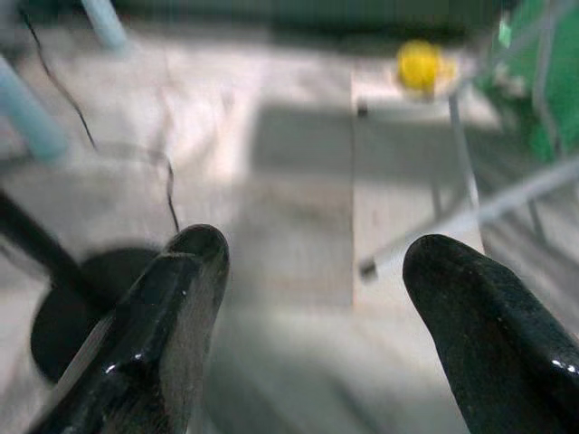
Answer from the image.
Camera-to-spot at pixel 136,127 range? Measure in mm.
978
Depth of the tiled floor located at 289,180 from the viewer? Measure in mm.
902
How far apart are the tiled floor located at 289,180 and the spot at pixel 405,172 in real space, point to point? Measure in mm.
289
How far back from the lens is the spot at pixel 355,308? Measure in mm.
747
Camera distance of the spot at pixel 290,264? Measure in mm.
797
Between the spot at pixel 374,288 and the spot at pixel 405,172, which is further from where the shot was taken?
spot at pixel 405,172
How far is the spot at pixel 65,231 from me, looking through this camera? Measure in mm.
830
